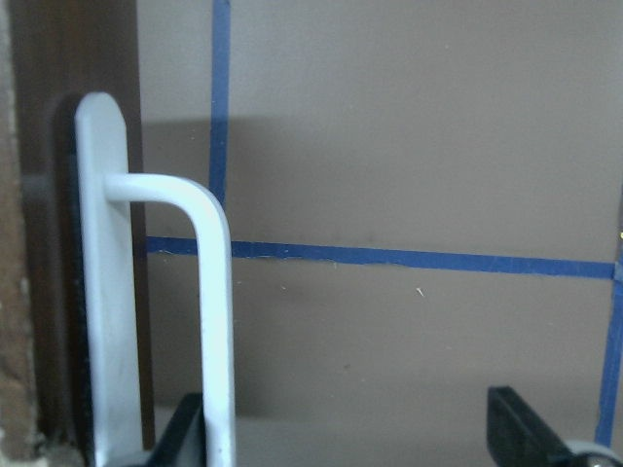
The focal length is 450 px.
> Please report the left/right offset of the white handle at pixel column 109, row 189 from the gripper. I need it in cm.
7.0 centimetres left
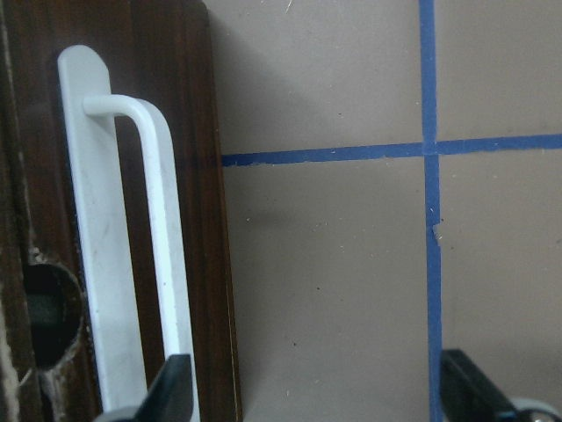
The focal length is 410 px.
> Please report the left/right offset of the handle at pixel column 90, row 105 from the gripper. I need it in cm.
8.8 centimetres left
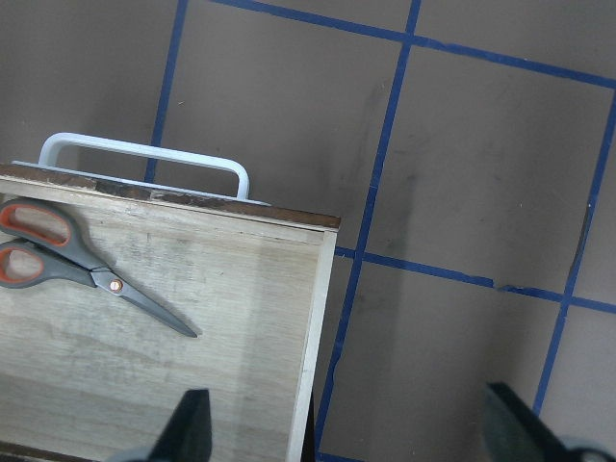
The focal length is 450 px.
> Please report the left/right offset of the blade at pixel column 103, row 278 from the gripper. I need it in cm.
18.8 centimetres left
